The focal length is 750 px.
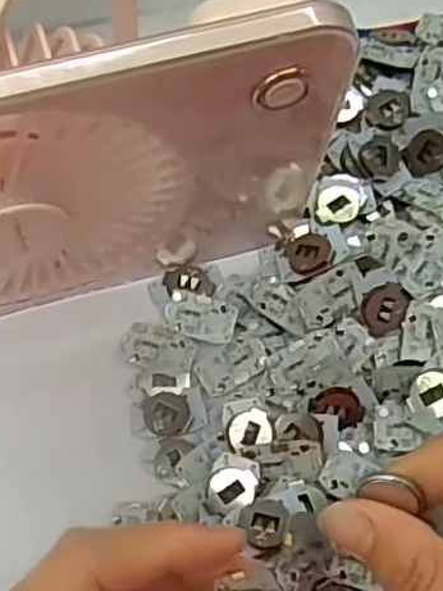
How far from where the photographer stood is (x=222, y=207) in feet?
1.074

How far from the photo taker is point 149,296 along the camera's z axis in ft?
1.045

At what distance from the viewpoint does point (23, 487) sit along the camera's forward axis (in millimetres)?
292

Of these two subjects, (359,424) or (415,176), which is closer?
(359,424)

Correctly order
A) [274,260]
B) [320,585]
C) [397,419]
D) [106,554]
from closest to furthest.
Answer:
[106,554]
[320,585]
[397,419]
[274,260]

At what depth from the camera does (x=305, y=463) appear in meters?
0.279

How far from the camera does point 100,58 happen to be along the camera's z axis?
0.205 m

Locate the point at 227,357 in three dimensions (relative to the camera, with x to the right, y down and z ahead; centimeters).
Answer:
(0.2, 2.5, 30.6)

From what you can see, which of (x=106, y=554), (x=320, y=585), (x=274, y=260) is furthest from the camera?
(x=274, y=260)

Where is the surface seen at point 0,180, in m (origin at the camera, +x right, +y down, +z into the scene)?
(-0.072, -0.037, 0.246)

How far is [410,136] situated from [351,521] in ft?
0.628

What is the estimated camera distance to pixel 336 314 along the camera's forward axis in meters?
0.304

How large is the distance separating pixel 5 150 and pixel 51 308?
0.085 meters

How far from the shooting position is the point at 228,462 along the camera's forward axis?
0.278m

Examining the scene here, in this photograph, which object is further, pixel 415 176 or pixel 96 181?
pixel 415 176

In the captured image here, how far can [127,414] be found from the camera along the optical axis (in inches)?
11.79

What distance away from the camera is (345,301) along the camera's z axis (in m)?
0.304

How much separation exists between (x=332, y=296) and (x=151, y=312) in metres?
0.075

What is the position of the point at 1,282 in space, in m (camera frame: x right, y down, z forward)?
(-0.086, -0.005, 0.290)

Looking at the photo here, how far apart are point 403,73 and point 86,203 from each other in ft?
0.544

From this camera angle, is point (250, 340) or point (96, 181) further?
point (250, 340)

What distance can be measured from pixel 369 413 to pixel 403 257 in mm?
66

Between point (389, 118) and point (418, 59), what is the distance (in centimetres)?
3.0
